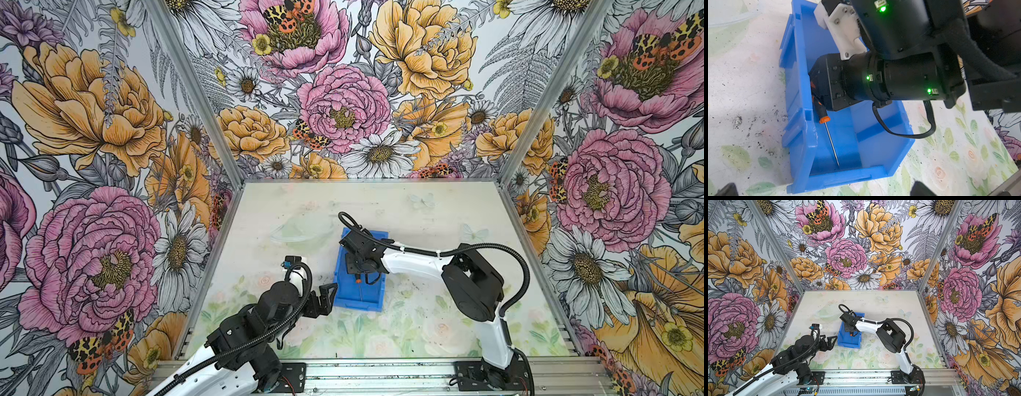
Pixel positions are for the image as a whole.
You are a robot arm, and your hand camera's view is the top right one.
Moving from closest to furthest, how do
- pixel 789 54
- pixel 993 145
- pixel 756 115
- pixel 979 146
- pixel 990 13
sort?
pixel 990 13, pixel 756 115, pixel 789 54, pixel 979 146, pixel 993 145

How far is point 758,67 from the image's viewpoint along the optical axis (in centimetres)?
27.3

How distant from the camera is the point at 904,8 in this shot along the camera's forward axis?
0.126 meters

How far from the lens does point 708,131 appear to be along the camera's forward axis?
196 millimetres

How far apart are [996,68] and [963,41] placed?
0.082 feet

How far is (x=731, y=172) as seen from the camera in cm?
19.7

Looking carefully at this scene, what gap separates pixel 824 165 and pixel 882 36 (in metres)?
0.214

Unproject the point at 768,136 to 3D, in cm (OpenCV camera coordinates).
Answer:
(-14.4, 5.5, 24.1)

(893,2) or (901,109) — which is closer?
(893,2)

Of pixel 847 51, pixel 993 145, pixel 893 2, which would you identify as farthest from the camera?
pixel 993 145

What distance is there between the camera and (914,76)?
0.171 m

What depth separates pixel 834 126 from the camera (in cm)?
31.4

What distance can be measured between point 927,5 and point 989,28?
0.056 metres

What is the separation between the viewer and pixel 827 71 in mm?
199

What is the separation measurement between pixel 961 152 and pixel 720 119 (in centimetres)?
53.8

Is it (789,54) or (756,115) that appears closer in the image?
(756,115)

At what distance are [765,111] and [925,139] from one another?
0.358 metres

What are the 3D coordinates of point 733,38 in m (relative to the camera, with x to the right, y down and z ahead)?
(-0.229, -0.098, 0.266)

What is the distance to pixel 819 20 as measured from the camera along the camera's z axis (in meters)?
0.230

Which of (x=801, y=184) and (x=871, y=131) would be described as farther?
(x=871, y=131)

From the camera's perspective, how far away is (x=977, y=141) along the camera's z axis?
0.574m

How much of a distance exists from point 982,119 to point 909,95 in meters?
0.571

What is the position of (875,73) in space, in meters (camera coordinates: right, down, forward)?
(0.009, -0.025, 0.190)
